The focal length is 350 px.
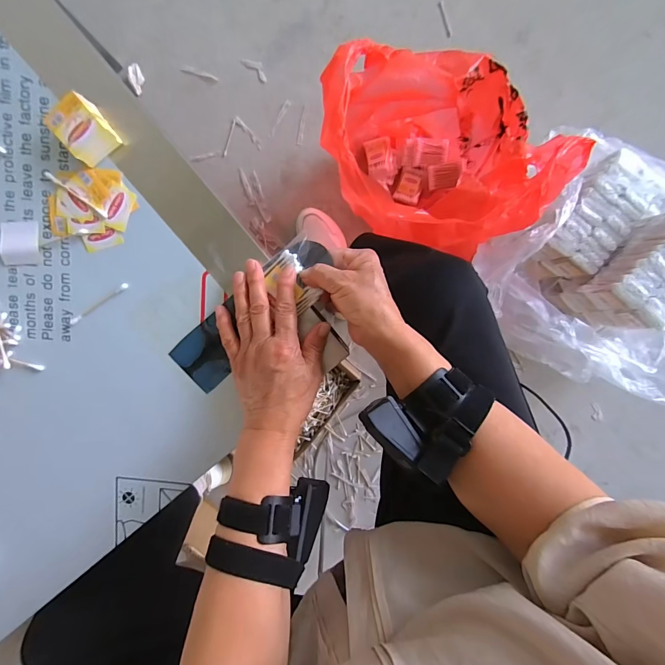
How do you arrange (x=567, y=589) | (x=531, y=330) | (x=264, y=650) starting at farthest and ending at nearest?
(x=531, y=330), (x=264, y=650), (x=567, y=589)

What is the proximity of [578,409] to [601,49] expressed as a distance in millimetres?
795

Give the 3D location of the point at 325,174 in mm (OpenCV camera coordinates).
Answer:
(-16, -357, 780)

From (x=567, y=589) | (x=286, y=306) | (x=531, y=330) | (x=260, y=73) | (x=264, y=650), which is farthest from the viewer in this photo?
(x=260, y=73)

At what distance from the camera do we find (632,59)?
743 millimetres

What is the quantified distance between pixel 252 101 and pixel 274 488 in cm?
80.8

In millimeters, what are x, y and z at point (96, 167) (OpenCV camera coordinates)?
(-233, -163, 340)

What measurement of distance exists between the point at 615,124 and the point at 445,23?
1.440 ft

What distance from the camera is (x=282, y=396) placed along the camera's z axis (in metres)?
0.318

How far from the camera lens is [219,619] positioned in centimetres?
24.9

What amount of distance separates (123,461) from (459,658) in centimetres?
36.5

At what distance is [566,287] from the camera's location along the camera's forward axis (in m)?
0.704

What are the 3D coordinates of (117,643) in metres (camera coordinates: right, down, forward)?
(-0.252, 0.364, 0.404)

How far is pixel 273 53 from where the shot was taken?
75.5 cm

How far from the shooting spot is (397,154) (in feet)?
2.444

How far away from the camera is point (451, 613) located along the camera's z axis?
0.228 metres

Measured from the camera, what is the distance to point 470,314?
33.0 centimetres

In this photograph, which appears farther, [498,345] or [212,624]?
[498,345]

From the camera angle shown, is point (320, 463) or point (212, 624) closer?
point (212, 624)

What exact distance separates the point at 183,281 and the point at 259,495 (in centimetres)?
22.2

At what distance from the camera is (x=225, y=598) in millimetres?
256

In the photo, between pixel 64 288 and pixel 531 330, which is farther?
pixel 531 330

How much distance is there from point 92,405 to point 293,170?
62.5cm
